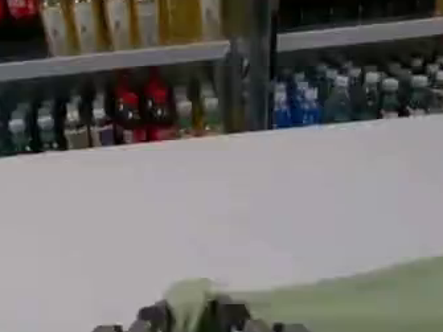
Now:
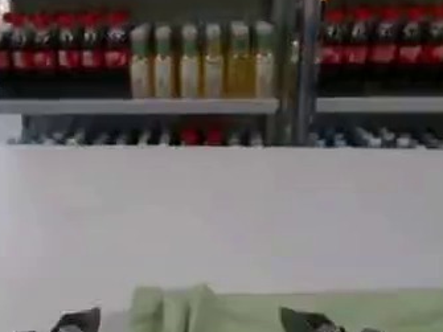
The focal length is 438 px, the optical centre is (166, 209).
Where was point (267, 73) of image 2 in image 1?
[214, 7]
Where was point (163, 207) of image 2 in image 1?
[119, 302]
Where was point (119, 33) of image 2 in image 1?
out of view
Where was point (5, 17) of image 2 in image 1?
out of view
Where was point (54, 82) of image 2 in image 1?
out of view
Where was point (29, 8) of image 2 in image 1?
out of view
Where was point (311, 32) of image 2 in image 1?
out of view
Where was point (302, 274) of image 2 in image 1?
out of view
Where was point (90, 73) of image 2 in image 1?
out of view
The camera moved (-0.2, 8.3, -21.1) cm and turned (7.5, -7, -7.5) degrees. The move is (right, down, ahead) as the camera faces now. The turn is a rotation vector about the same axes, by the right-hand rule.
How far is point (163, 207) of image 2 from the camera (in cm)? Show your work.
In image 1: (119, 302)
Lens distortion: small
Without the rotation = (119, 302) rotated by (-7.5, 7, 7.5) degrees = (156, 359)
Parallax in y = 359 - 207 = 152 px
Pixels from centre = 359 - 209 = 150 px
Depth = (focal length × move down - pixels from centre × move ahead) / parallax = (438 × 8.3 - 150 × (-21.1)) / 152 = (3635.4 - (-3165)) / 152 = 6800.4 / 152 = 44.7 cm
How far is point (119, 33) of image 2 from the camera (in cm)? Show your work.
In image 1: out of view, so can't triangulate
Estimated depth ≈ 125.8 cm
